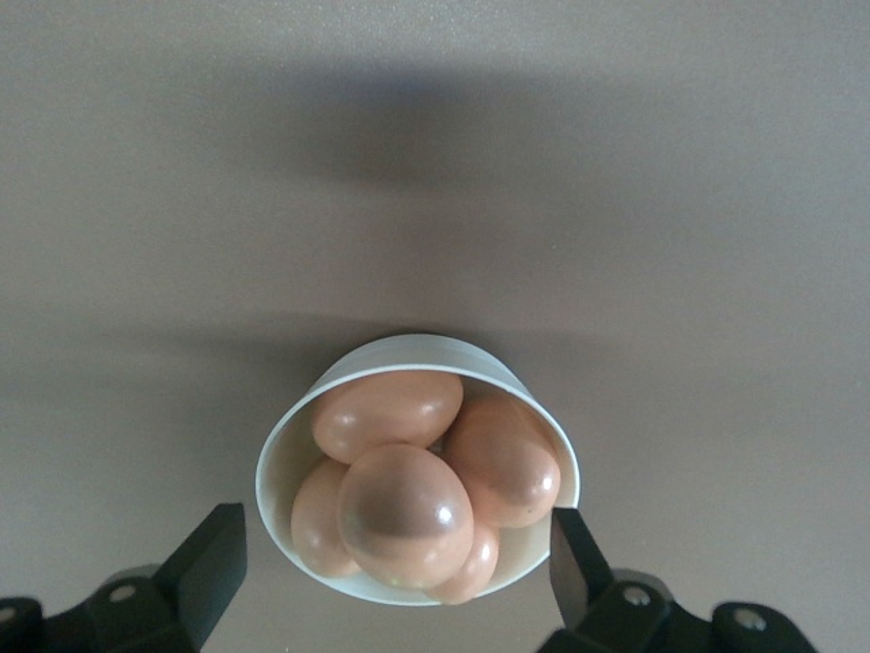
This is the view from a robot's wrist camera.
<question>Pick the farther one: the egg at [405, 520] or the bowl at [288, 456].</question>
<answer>bowl</answer>
